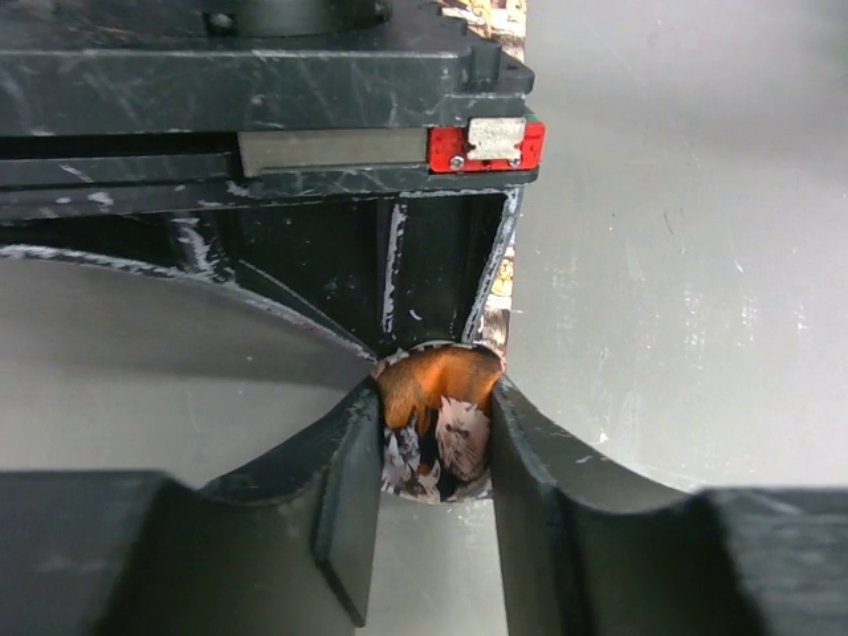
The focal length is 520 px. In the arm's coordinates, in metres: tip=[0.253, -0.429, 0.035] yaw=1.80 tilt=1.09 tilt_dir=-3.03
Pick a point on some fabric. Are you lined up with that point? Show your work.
Fabric: pixel (437, 384)
Spot straight below the gripper: (422, 389)
Error right in the image ≈ -0.002 m
Error up in the image ≈ -0.001 m
Image right, in the arm's axes = (cos(yaw), sin(yaw)) = (cos(1.80), sin(1.80)) = (-0.227, 0.974)
Image up, in the arm's axes = (-sin(yaw), cos(yaw)) = (-0.974, -0.227)
Move = error right · image right + error up · image up = -0.002 · (-0.227, 0.974) + (-0.001) · (-0.974, -0.227) = (0.001, -0.002) m
Goal = tip + move = (0.253, -0.429) + (0.001, -0.002) = (0.254, -0.431) m
Distance to move = √(0.001² + (-0.002)²) = 0.002 m
Lined up (within 0.02 m)? 0.002 < 0.02, so yes
